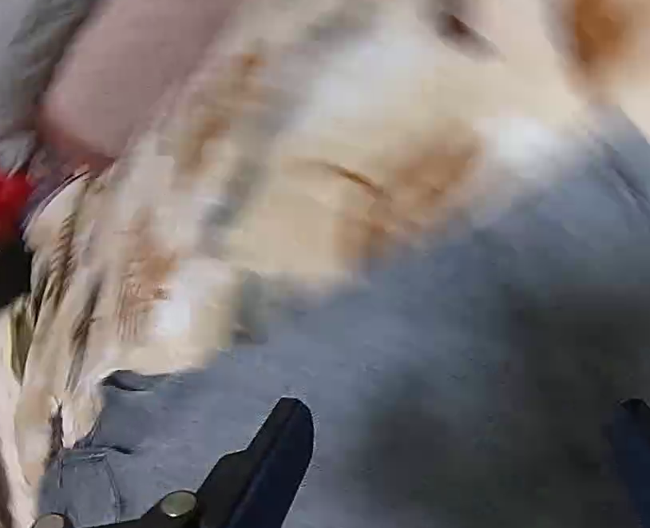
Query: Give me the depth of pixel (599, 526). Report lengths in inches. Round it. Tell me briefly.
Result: 4 inches or so.
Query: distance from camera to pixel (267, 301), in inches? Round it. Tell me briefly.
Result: It's 11 inches away.
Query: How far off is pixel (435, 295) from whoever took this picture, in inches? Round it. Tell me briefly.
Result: Roughly 7 inches from the viewpoint.
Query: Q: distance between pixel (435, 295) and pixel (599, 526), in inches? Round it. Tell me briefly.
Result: 4 inches or so.
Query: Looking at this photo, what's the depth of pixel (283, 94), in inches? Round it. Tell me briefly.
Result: Its depth is about 14 inches.
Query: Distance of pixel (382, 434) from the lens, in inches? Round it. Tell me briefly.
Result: I'd estimate 7 inches.
